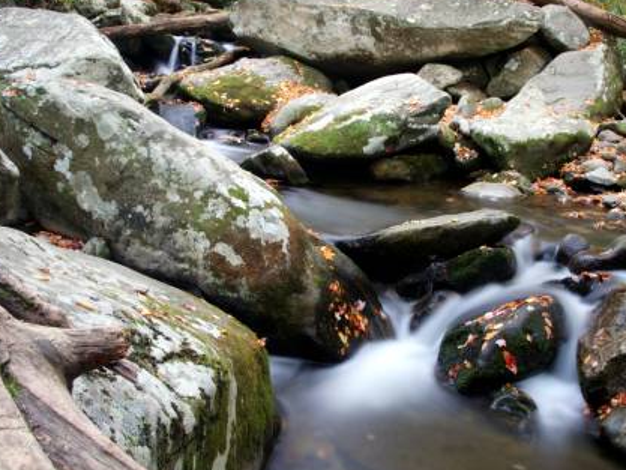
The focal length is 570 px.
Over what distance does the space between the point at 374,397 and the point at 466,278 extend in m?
2.00

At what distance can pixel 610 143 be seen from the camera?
11.2 meters

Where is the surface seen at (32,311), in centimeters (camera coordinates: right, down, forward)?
(-128, 36, 273)

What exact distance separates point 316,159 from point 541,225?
13.1 ft

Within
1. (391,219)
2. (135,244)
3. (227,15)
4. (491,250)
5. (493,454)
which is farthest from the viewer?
(227,15)

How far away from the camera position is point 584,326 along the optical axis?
5603 mm

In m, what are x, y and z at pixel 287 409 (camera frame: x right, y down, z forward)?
(-0.22, 1.53, 4.96)

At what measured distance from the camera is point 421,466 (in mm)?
4307

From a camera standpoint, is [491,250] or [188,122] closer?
[491,250]

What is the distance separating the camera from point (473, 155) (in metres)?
10.7

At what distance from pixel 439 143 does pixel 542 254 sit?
393 centimetres

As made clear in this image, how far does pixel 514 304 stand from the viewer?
5.79m

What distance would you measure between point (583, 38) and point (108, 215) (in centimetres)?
1265

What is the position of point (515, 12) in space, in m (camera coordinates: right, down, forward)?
(4.88, -5.34, 13.51)

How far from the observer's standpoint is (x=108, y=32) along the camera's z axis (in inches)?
590

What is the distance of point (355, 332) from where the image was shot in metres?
5.69

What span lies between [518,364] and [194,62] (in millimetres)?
13925

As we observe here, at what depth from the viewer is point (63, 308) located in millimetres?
3121

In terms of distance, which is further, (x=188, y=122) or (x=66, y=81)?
(x=188, y=122)

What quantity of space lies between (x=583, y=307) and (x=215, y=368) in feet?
13.9

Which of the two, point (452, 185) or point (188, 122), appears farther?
point (188, 122)

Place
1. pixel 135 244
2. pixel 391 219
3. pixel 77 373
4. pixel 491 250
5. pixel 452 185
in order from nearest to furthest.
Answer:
pixel 77 373
pixel 135 244
pixel 491 250
pixel 391 219
pixel 452 185

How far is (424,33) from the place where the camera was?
13518 millimetres
